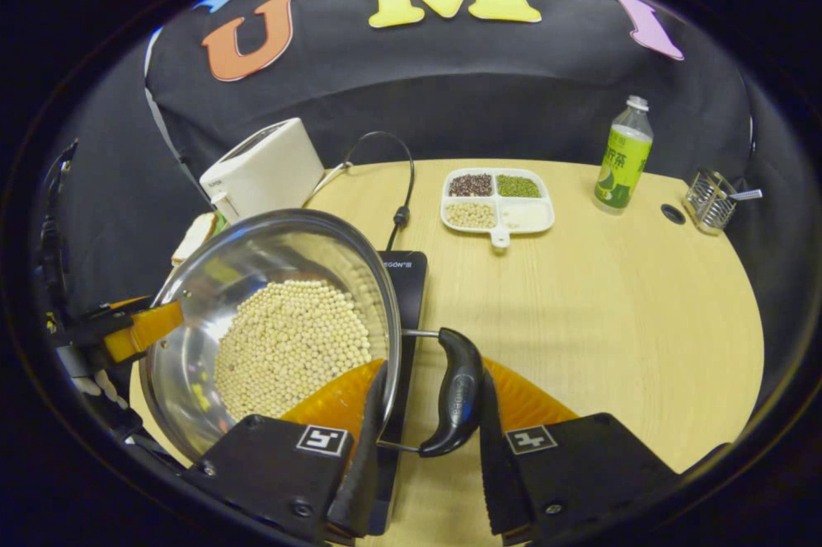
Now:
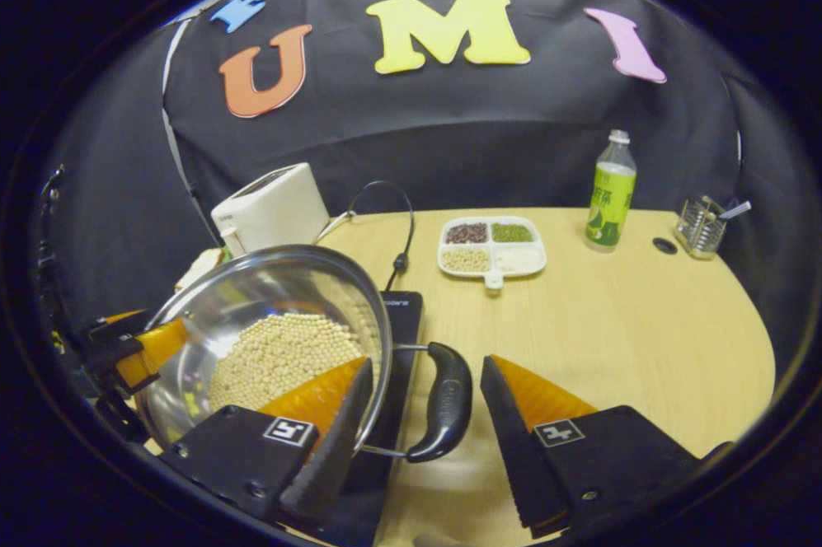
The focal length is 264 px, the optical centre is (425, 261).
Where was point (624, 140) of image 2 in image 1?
[643, 107]
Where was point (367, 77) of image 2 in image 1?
[360, 31]
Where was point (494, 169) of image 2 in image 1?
[499, 119]
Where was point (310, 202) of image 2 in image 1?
[303, 157]
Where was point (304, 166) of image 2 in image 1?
[295, 121]
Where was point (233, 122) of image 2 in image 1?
[218, 86]
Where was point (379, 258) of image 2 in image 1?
[379, 212]
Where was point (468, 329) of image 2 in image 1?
[473, 290]
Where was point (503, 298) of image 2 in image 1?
[509, 257]
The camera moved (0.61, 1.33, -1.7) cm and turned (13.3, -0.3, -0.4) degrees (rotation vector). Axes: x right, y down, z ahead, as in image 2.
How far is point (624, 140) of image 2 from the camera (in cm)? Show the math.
Same point in image 1: (643, 107)
Lens distortion: too large to triangulate
Estimated depth ≈ 25.4 cm
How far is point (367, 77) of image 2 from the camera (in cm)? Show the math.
Same point in image 1: (360, 31)
Lens distortion: too large to triangulate
Estimated depth ≈ 44.9 cm
